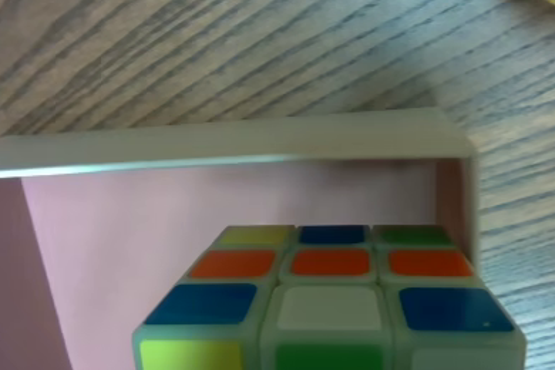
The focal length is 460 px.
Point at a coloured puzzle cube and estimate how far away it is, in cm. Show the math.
Position in the image: (326, 328)
Edge pixels: (262, 365), (390, 365)
Span in pixels = 390 − 262 = 128 px
Physical span ≈ 1.8 cm
Distance = focal length × physical span ÷ span in pixels = 460 × 1.8 ÷ 128 = 6.5 cm
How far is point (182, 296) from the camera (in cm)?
7.4
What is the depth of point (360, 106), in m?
0.18
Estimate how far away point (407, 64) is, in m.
0.17
